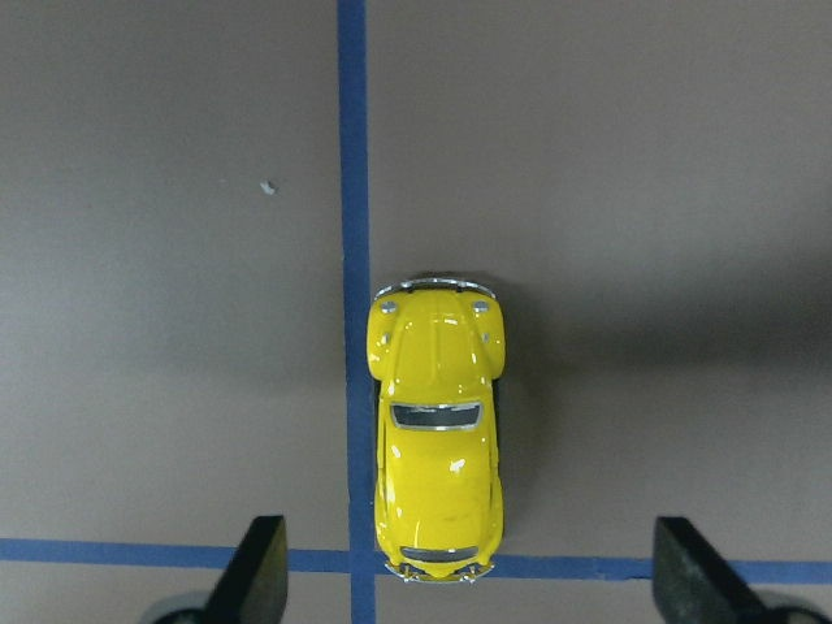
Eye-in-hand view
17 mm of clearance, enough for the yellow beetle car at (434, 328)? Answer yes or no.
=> No
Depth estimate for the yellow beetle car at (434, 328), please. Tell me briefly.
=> The yellow beetle car at (434, 328) is at a depth of 7.6 in.
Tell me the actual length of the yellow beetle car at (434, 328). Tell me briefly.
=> The longest visible dimension of the yellow beetle car at (434, 328) is 4.2 in.
